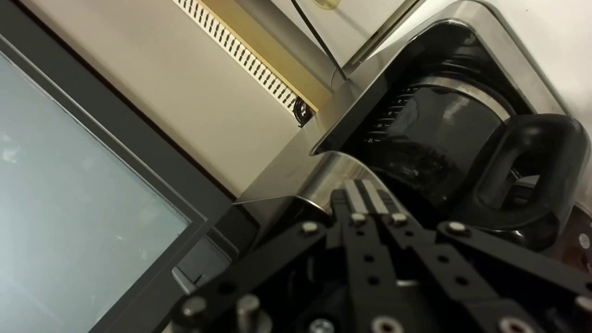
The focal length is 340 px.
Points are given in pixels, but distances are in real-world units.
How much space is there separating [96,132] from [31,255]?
0.737 feet

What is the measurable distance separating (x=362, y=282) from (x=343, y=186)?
79 mm

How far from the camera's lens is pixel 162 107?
0.583 meters

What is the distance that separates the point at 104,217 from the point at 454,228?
1.977 feet

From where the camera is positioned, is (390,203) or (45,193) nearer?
(390,203)

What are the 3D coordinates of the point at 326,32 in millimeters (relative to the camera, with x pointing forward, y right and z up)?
(713, 62, 285)

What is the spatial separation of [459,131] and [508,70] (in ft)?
0.239

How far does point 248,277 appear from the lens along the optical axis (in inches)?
3.75

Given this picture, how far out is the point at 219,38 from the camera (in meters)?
0.668

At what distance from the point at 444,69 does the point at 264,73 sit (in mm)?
387

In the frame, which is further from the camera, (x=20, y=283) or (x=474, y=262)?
(x=20, y=283)

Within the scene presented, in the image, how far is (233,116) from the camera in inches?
24.91

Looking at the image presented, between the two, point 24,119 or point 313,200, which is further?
point 24,119

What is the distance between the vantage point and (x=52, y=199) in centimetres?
56.1

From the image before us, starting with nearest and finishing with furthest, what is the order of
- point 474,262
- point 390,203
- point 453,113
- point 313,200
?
point 474,262, point 390,203, point 313,200, point 453,113

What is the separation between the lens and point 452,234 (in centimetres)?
11.9

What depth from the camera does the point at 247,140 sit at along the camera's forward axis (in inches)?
24.81

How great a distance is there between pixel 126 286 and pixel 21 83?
1.217 feet

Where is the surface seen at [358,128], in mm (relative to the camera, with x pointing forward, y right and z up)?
(320, 58, 37)

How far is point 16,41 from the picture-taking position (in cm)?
51.8

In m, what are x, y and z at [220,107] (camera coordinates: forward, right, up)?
(0.628, -0.141, 0.113)

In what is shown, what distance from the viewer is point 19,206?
547 millimetres

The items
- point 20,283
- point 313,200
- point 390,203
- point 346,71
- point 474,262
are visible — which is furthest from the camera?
point 346,71
